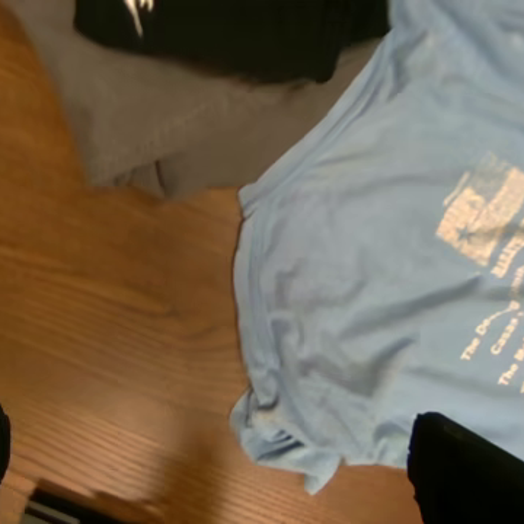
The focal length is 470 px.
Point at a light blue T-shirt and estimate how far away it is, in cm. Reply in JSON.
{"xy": [454, 267], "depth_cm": 40.6}
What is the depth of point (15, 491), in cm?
43.4
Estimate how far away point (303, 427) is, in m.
0.42
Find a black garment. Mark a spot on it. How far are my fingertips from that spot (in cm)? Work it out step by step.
Where the fingertips would meet: at (208, 430), depth ~ 9.5 cm
Black garment: at (274, 41), depth ~ 28.1 cm
Ahead = object depth - fingertip depth = 28.1 - 9.5 = 18.6 cm
Right of the fingertips ~ 3.8 cm
Down from the fingertips ~ -16.6 cm
Straight-line distance = sqrt(ahead**2 + right**2 + down**2) = sqrt(18.6**2 + 3.8**2 + (-16.6)**2) = 25.2 cm
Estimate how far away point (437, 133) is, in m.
0.40
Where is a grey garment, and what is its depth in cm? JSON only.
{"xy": [184, 130], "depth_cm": 32.5}
